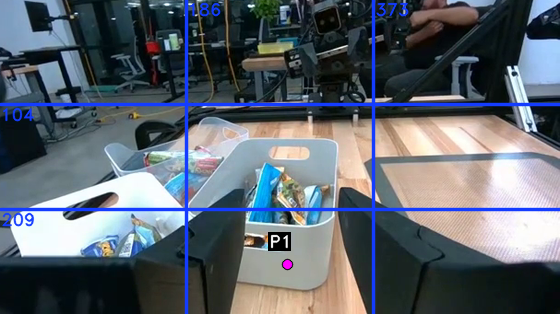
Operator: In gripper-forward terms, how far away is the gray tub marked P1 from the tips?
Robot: About 11.4 centimetres
